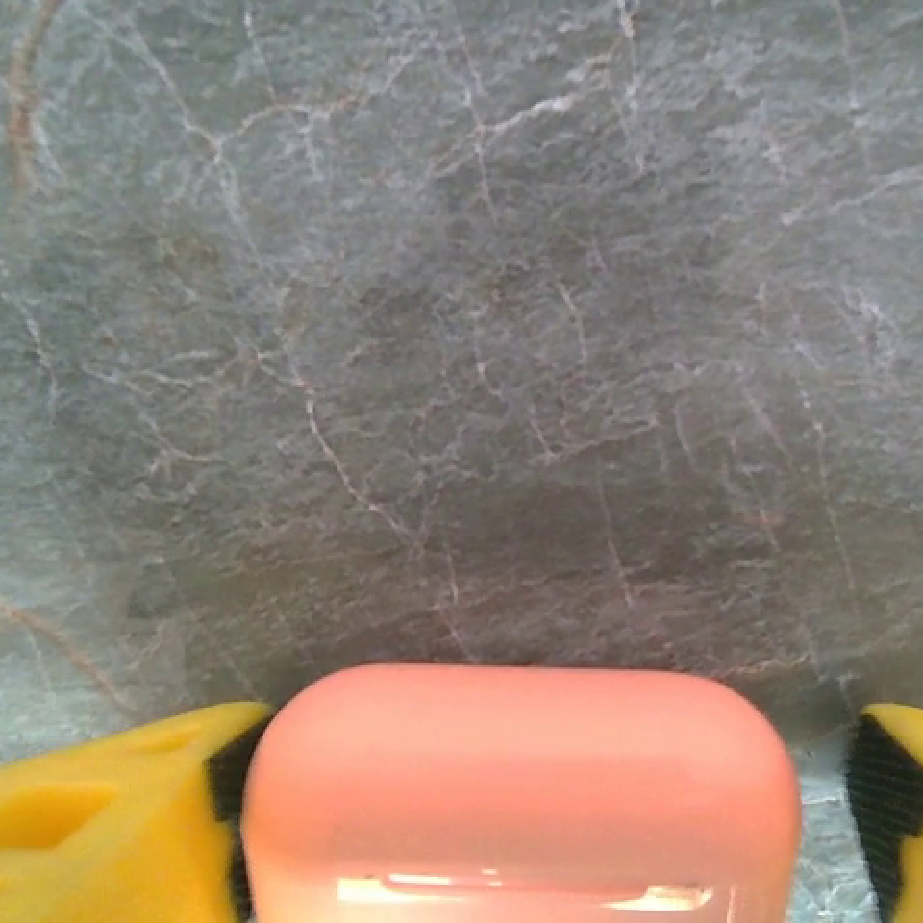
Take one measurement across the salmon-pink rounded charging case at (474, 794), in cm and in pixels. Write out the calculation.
Actual size: about 5.4 cm
Opposite edges: (247, 794), (797, 794)
Apparent size = 797 - 247 = 550 px
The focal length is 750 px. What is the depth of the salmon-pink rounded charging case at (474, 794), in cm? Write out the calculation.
Distance from the camera = focal length * actual size / apparent size = 750 * 5.4 / 550 = 7.4 cm
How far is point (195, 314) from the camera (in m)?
0.08
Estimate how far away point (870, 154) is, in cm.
7.5
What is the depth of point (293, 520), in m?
0.09
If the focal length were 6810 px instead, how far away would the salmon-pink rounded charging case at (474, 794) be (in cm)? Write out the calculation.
Distance from the camera = focal length * actual size / apparent size = 6810 * 5.4 / 550 = 66.9 cm
